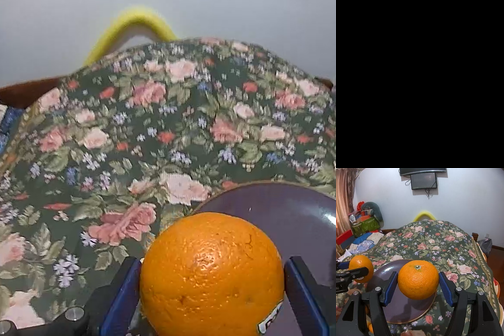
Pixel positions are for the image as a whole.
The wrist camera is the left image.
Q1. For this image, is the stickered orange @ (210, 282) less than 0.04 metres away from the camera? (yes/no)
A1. No.

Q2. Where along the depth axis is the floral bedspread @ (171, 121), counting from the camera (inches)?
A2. 15.2 inches.

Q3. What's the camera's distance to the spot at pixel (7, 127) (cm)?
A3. 67.2 centimetres.

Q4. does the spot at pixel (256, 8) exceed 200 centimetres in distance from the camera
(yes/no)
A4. No.

